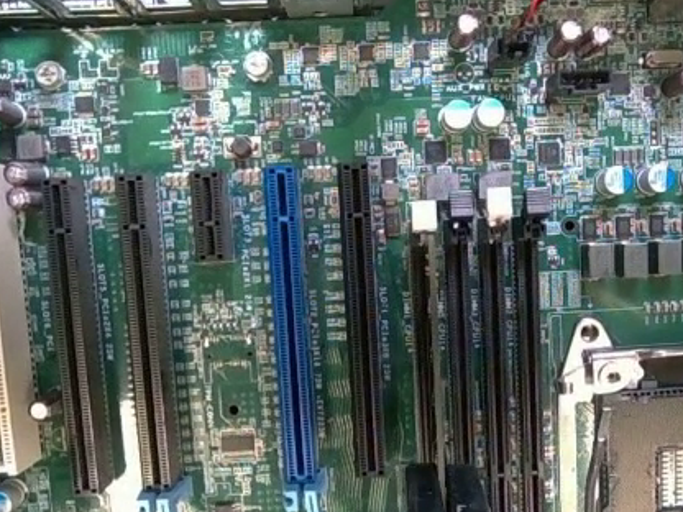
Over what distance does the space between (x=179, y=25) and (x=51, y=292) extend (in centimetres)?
8.4

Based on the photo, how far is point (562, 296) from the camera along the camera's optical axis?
0.190m

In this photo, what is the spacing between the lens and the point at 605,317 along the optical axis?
18.9cm

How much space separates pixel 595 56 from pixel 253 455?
15.6 centimetres

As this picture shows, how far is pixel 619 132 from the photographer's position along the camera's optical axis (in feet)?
0.619

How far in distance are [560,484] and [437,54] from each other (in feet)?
0.440

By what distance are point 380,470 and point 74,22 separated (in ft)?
0.509

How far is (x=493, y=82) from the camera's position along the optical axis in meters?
0.190

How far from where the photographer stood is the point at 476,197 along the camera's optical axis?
0.189 m

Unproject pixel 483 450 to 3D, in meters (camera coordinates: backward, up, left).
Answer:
(-0.189, -0.059, -0.043)

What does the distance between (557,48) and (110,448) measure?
172mm

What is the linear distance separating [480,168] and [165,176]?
9.2 cm

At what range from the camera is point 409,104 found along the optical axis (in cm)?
19.1

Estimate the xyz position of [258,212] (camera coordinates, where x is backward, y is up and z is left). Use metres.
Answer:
(-0.193, 0.012, 0.024)

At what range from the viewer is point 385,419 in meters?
0.191

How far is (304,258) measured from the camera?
19.0 cm

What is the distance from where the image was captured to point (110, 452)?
188mm

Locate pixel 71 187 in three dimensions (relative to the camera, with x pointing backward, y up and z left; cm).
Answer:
(-18.5, 1.8, 7.4)
